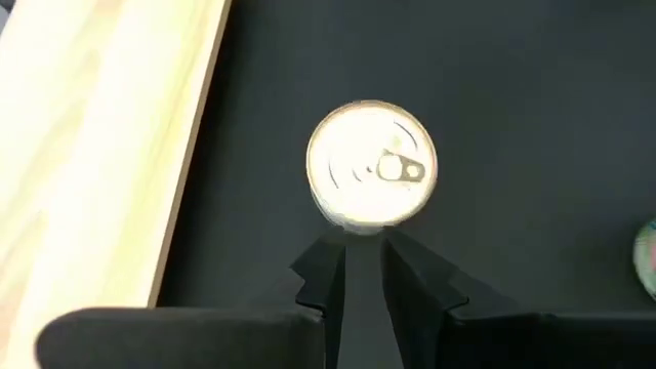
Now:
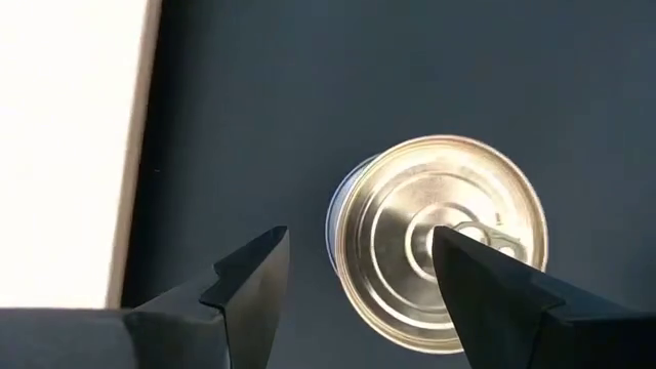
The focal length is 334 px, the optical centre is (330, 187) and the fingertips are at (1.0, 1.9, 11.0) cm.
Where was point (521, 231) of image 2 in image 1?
[422, 154]
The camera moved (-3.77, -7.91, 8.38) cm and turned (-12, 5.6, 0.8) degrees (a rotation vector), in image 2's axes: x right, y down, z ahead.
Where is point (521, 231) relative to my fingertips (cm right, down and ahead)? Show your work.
In image 1: (422, 154)
Lens distortion: small
With the camera's turn undone = (422, 154) rotated by (12, -5.6, -0.8) degrees = (390, 81)
Shift in y = 81 − 231 = -150 px
Pixels from centre = 81 − 187 = -106 px
Depth = (focal length × move down − pixels from centre × move ahead) / shift = (334 × (-7.91) − (-106) × 8.38) / (-150) = (-2641.94 − (-888.28)) / (-150) = -1753.66 / (-150) = 11.7 cm
Right of the camera = (x − centre x) × depth / focal length = (521 − 330) × 11.7 / 334 = 6.7 cm
Down from the camera = (y − centre y) × depth / focal length = (231 − 187) × 11.7 / 334 = 1.5 cm
Offset = (right, down, depth) − fingertips = (6.7, 1.5, 11.7) − (1.0, 1.9, 11.0) = (5.7, -0.4, 0.7) cm
Would the fingertips close on that exact spot? no
